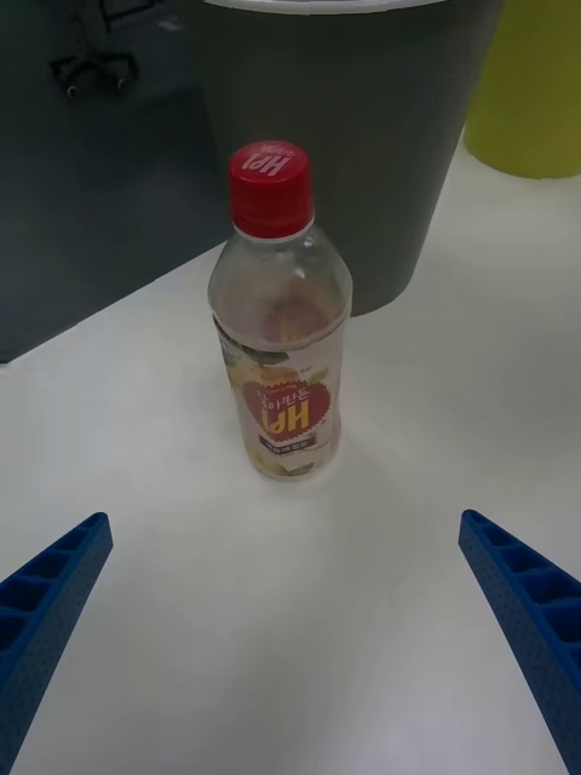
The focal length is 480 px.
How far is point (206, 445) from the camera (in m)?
0.35
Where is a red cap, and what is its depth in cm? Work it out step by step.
Pixel: (269, 189)
Opposite edges: (267, 140), (274, 237)
Size in pixels = sqrt((274 - 267)^2 + (237 - 140)^2) = 97 px
Actual size ≈ 3.6 cm
Depth = focal length * actual size / size in pixels = 480 * 3.6 / 97 = 17.8 cm
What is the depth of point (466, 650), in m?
0.27
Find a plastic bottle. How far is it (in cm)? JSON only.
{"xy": [279, 303], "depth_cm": 19.6}
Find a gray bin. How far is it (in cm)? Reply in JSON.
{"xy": [380, 119], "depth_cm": 26.4}
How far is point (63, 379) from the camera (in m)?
0.39
